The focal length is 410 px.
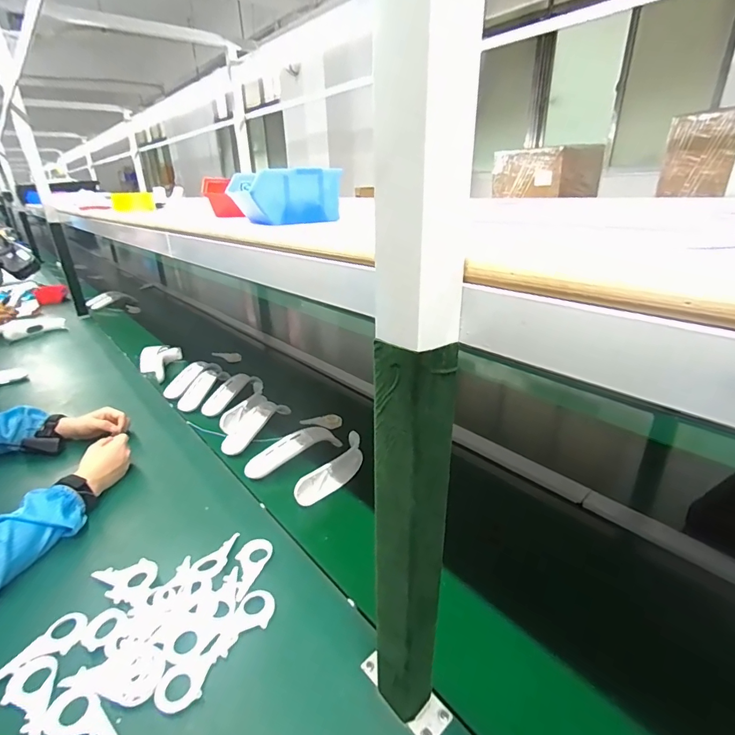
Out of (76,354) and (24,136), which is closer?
(76,354)

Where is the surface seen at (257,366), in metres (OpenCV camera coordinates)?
(-0.373, -0.002, 1.368)

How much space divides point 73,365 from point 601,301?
4.964 ft

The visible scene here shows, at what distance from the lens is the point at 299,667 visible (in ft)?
1.51

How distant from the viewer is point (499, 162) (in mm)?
2125

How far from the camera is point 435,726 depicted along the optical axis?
0.41 meters

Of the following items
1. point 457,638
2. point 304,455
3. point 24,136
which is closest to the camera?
point 457,638

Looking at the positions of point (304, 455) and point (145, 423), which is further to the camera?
point (145, 423)

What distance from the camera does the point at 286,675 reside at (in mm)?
452

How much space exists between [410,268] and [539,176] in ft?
7.03

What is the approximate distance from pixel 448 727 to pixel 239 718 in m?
0.21

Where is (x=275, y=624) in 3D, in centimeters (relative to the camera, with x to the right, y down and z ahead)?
(-11.5, 31.9, 50.6)

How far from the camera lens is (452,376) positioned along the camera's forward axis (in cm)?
28.0

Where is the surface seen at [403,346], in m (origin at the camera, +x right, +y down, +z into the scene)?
(0.022, -0.013, 0.255)

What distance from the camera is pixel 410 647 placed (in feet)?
1.21

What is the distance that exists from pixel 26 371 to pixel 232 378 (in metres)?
0.70

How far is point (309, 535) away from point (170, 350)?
0.90 metres

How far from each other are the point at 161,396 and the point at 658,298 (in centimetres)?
114.0

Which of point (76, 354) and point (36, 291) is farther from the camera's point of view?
point (36, 291)

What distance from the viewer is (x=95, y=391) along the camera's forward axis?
1133 millimetres

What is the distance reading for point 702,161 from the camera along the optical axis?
1.60 metres

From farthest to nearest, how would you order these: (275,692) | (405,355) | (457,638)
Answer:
(457,638)
(275,692)
(405,355)

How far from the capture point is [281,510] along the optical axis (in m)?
0.70
